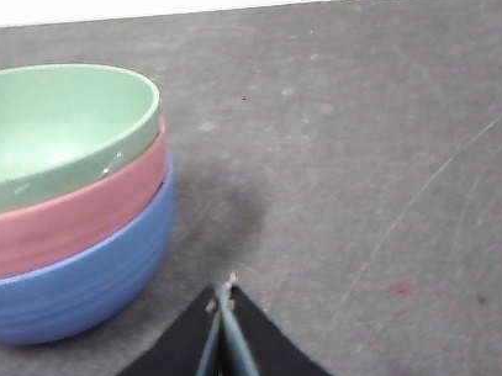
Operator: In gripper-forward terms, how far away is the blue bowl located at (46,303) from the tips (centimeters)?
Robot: 11.6 cm
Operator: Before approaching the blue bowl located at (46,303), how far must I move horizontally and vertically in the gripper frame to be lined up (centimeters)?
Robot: left by 8.2 cm, down by 6.9 cm
